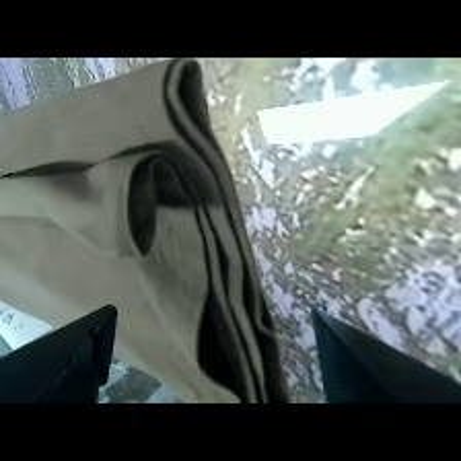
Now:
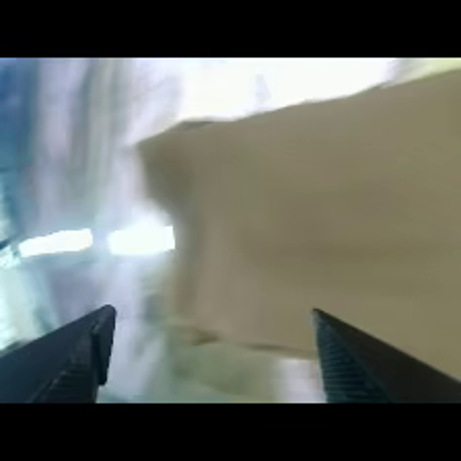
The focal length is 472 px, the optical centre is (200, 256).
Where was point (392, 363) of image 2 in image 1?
on the gripper
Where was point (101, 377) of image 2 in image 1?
on the gripper
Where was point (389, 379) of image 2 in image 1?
on the gripper
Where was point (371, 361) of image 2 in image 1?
on the gripper
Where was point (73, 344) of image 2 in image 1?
on the gripper
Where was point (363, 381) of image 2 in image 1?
on the gripper
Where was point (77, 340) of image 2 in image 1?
on the gripper
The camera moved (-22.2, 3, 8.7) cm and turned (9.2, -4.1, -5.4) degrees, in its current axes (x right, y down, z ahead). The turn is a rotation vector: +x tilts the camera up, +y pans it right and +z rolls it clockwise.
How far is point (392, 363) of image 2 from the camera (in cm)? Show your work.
Match in image 1: it moves with the camera, so can't triangulate
Estimated depth ≈ 12.0 cm
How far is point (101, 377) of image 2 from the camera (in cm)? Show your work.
Match in image 1: it moves with the camera, so can't triangulate
Estimated depth ≈ 15.6 cm
